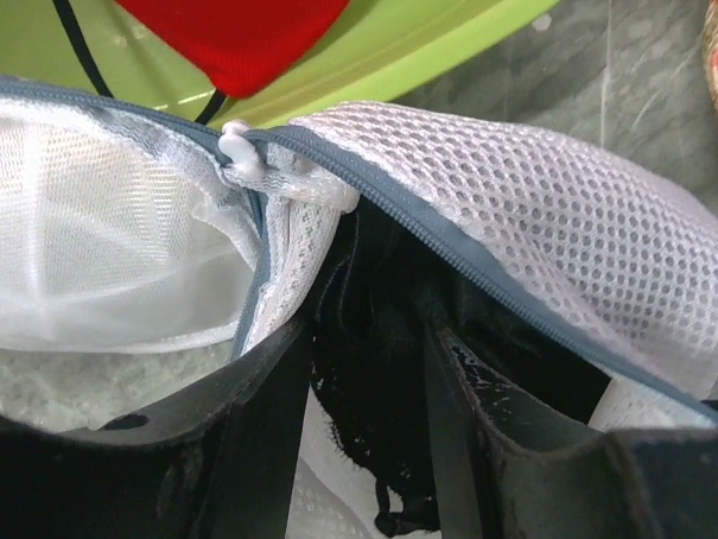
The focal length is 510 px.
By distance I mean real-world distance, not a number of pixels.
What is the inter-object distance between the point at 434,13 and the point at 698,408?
155 mm

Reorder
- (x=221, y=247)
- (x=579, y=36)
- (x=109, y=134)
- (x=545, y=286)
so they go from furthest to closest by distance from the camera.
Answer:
(x=579, y=36), (x=221, y=247), (x=109, y=134), (x=545, y=286)

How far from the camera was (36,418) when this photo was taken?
0.26 m

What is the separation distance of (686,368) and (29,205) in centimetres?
19.1

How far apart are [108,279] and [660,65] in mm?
223

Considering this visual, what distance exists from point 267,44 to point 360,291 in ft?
0.33

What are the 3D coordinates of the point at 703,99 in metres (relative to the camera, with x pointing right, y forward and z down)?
(0.143, 0.204, -0.071)

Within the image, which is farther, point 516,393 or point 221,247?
point 221,247

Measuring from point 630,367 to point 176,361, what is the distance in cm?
19.7

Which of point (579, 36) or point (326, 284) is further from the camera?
point (579, 36)

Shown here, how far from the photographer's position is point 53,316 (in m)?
0.17

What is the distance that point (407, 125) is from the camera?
4.81 inches

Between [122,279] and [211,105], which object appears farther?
[211,105]

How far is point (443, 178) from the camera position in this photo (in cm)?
11.4

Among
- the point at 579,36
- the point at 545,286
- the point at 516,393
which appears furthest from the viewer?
the point at 579,36

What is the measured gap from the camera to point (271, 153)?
0.13m

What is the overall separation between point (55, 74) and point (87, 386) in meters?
0.14

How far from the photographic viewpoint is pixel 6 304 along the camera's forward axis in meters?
0.17

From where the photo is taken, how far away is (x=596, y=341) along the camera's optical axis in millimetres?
118

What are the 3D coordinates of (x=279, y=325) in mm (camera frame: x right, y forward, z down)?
(-20, 135, 15)

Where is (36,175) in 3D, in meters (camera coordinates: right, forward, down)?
(-0.089, 0.145, -0.026)

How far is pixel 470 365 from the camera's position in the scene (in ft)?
0.34

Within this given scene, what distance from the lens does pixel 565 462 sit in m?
0.04
